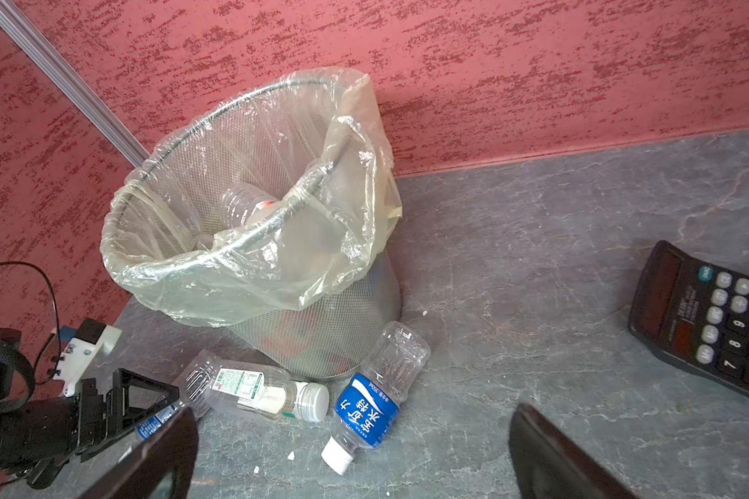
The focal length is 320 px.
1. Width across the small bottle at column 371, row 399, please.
60 millimetres
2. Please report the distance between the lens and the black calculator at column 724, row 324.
308 millimetres
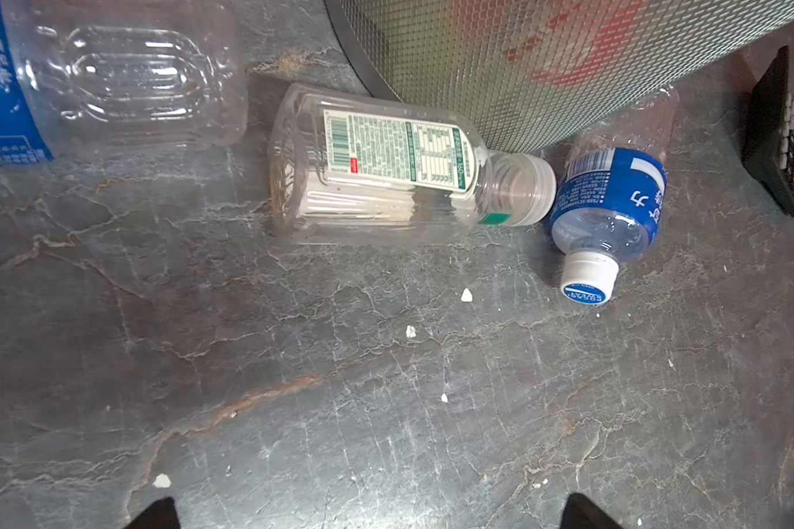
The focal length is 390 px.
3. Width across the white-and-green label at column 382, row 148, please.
29 millimetres
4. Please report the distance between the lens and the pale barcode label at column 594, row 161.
257 millimetres
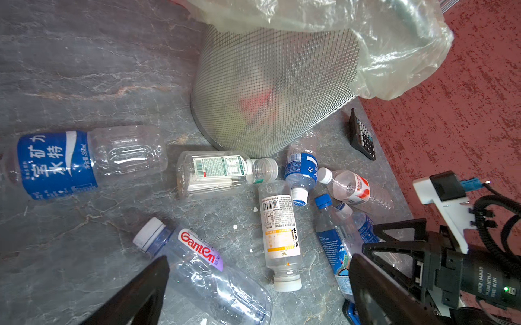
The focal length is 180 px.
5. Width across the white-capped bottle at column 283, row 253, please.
55 millimetres
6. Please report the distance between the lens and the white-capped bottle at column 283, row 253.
261 millimetres
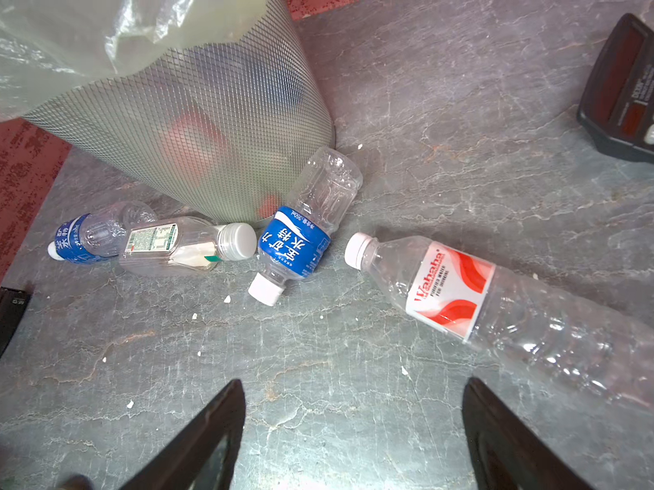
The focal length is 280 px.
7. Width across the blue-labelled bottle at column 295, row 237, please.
59 millimetres
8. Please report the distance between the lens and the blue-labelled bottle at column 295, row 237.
262 millimetres
